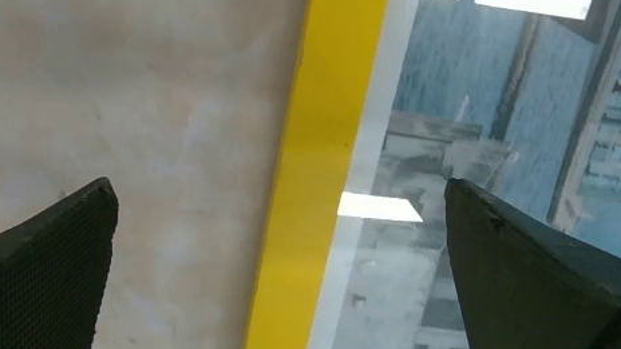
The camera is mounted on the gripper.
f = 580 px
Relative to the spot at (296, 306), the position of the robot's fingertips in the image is higher.
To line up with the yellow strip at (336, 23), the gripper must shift right.
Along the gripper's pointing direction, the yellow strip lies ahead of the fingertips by 5 cm.
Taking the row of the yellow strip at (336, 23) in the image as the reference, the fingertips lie below it.
